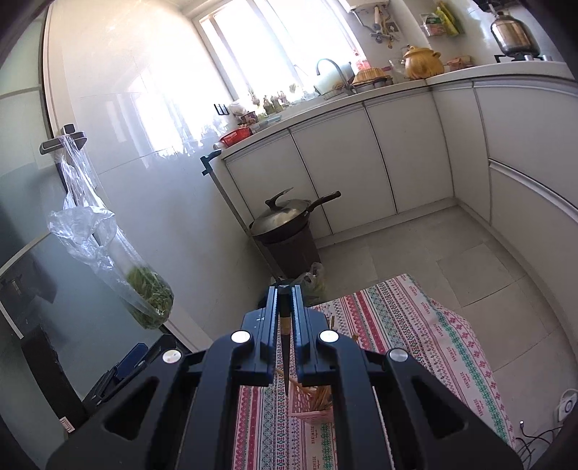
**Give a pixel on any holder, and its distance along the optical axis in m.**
(311, 407), 0.319 m

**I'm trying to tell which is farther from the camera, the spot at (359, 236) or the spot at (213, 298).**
The spot at (359, 236)

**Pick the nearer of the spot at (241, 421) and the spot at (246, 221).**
The spot at (241, 421)

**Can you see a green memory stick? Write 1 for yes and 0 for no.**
0

